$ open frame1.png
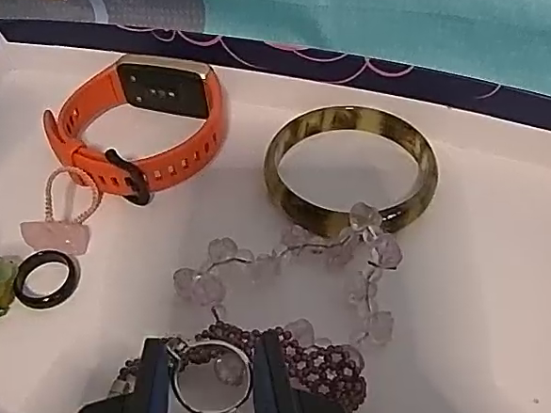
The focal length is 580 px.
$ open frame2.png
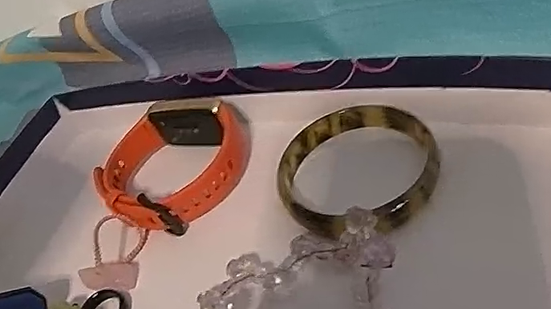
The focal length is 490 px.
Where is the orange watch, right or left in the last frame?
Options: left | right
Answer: left
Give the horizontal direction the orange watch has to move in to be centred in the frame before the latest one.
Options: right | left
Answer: right
